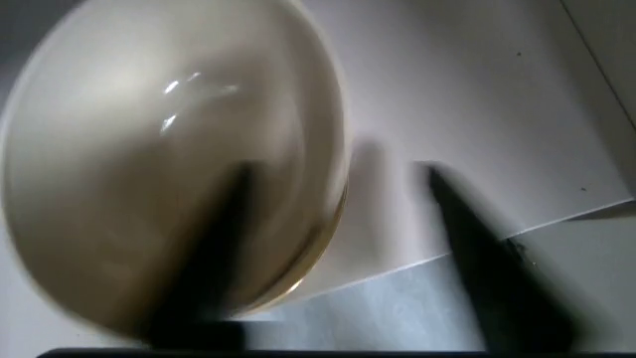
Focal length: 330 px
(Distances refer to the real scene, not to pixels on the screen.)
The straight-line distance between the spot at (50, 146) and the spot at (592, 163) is 25cm.
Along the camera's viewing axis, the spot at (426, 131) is 19cm out.
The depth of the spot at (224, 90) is 16cm.
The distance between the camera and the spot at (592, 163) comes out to 16cm.
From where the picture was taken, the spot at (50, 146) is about 14cm away.
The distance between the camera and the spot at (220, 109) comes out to 16cm.
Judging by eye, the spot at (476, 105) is 18cm from the camera.
